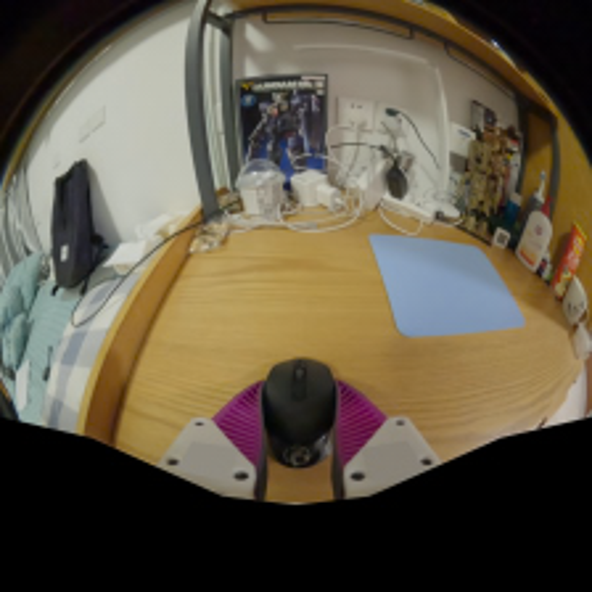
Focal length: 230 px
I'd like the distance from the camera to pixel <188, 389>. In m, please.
0.202 m
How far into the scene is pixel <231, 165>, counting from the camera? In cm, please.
48.2 cm
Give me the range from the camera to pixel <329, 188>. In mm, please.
425 mm
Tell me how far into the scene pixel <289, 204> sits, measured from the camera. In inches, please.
18.0 in
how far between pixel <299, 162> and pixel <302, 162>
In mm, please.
6 mm
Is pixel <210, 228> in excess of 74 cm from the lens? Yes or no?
No
